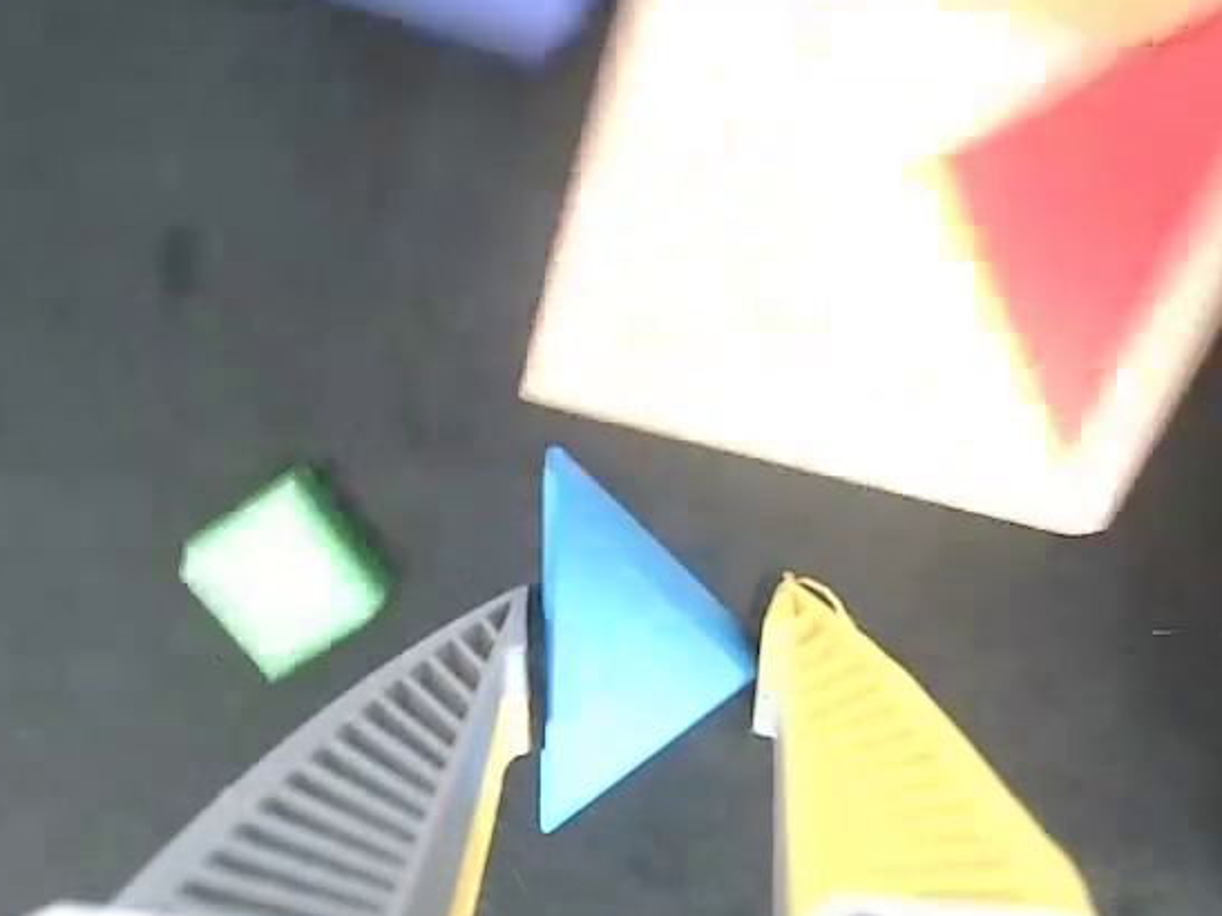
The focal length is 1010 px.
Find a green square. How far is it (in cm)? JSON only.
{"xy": [287, 573], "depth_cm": 23.4}
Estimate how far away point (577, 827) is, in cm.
26.3
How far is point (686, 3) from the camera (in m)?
0.179
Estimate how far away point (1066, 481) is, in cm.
20.6
